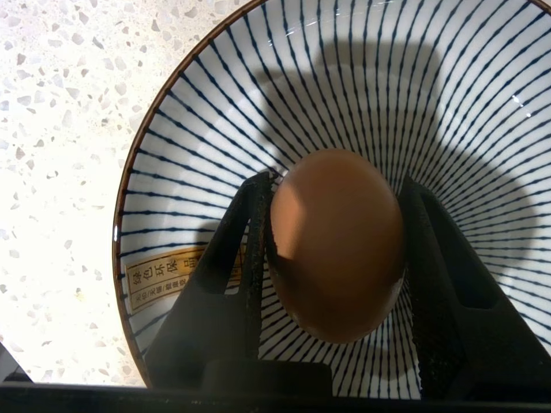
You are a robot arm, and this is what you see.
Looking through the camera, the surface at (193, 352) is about 2.9 inches away.
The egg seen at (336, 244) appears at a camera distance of 4.0 inches.
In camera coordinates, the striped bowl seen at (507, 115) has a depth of 5.5 inches.
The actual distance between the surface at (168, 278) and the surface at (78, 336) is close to 1.9 inches.
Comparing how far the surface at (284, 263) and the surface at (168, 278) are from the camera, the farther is the surface at (168, 278).
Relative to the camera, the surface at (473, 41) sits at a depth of 5.2 inches.
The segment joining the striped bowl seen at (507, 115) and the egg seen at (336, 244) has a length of 3.8 inches.
